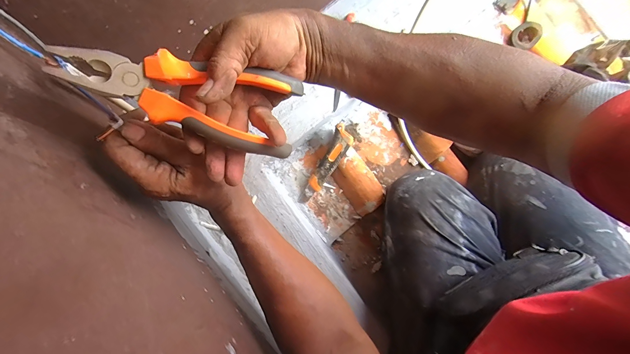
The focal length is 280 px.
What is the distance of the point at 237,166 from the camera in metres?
0.27

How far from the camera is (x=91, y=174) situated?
26.1cm

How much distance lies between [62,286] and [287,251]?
22.0 centimetres

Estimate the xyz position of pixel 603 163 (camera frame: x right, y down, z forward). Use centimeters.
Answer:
(20.8, -1.0, 20.3)

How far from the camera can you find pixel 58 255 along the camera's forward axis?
0.17 m

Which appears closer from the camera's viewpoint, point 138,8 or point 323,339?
point 138,8

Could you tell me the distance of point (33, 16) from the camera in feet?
0.73

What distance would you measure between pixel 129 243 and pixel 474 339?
37.1cm

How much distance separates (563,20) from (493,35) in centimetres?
16.6

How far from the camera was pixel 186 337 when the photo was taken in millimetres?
229

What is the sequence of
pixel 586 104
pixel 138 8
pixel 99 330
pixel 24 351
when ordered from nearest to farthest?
pixel 24 351
pixel 99 330
pixel 586 104
pixel 138 8

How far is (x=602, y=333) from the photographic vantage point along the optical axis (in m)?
0.19

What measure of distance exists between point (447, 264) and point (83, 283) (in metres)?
0.43

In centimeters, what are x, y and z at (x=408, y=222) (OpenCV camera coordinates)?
(15.0, 7.3, 45.3)

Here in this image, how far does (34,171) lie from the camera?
7.78 inches

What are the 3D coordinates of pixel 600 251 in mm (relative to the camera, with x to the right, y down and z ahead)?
(401, 105, 395)

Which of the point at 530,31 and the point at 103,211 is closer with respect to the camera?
the point at 103,211

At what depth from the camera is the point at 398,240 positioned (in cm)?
46.3

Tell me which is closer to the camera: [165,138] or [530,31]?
[165,138]

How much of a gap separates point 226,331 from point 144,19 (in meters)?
0.33

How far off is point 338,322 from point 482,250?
0.25 m

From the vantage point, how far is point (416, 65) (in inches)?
10.35

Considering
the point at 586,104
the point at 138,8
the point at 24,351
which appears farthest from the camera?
the point at 138,8
